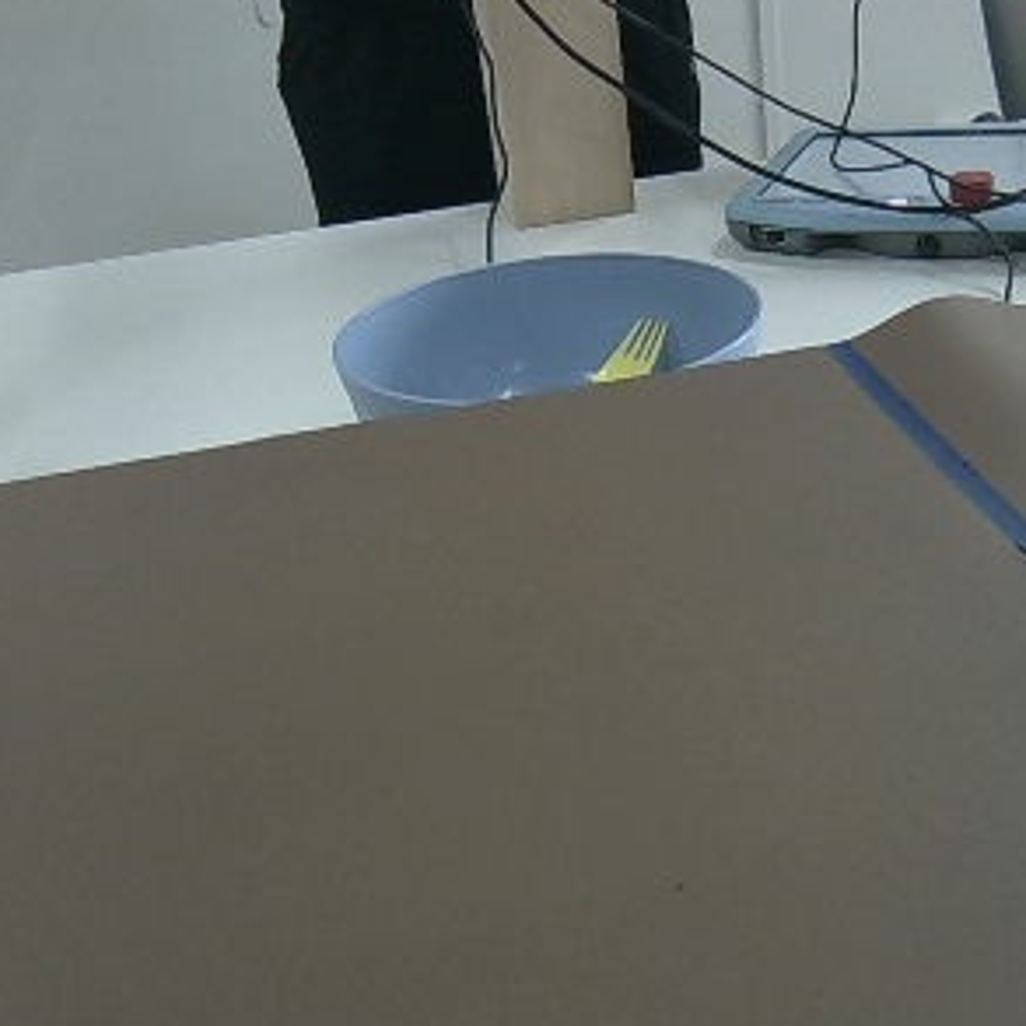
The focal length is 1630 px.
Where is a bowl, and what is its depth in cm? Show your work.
Location: (502, 330)
Endpoints: (334, 360), (752, 290)
Size in the image = sqrt((752 - 334)**2 + (360 - 290)**2) = 424 px
Real size ~ 19.6 cm
Distance from the camera = focal length * real size / size in the image = 1630 * 19.6 / 424 = 75.3 cm
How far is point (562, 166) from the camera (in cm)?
119.3
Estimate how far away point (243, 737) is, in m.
0.451
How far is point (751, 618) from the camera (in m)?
0.481
